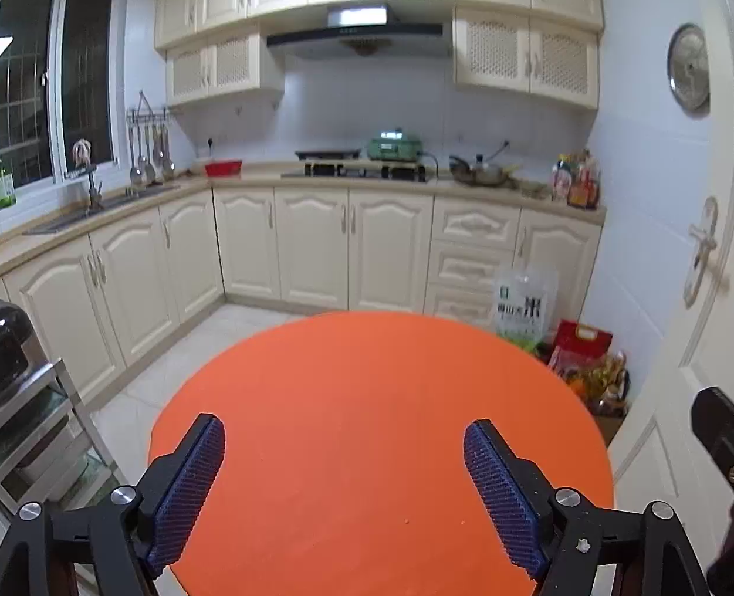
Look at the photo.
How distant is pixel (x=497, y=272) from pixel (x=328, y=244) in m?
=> 0.91 meters
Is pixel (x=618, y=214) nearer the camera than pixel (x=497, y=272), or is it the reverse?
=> pixel (x=618, y=214)
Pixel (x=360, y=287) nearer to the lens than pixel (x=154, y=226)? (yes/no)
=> no
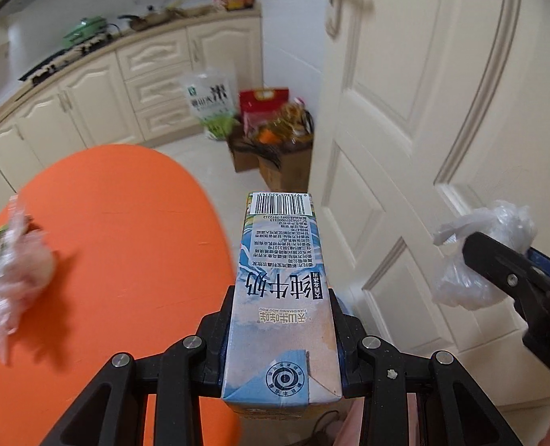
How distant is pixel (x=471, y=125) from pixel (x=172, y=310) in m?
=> 0.44 meters
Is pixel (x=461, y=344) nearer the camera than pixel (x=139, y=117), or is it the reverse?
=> pixel (x=461, y=344)
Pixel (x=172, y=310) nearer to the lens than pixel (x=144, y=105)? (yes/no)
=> yes
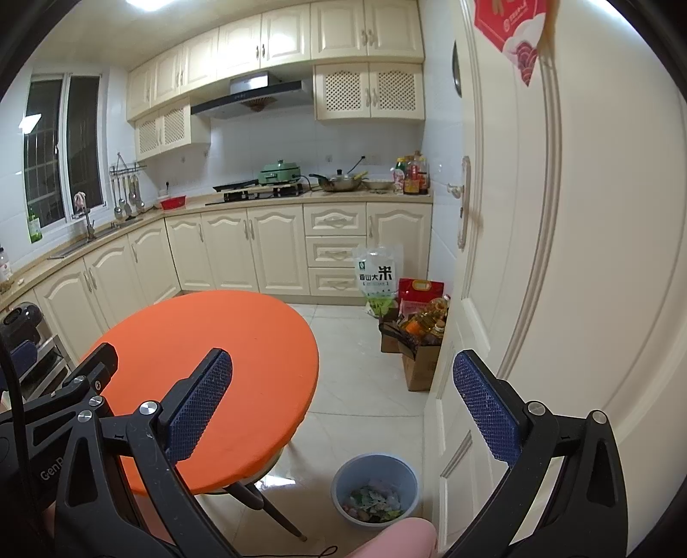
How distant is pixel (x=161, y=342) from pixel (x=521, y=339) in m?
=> 0.70 meters
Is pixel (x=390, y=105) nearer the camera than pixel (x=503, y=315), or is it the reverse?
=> pixel (x=503, y=315)
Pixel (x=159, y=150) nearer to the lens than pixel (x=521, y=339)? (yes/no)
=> no
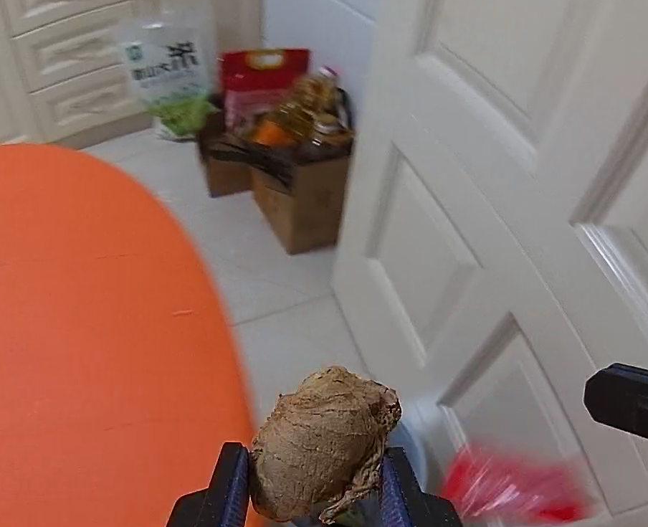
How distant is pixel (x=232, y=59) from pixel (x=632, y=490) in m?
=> 1.26 meters
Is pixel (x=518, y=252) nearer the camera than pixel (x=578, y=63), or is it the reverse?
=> pixel (x=578, y=63)
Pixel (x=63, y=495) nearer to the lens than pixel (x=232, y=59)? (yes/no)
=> yes
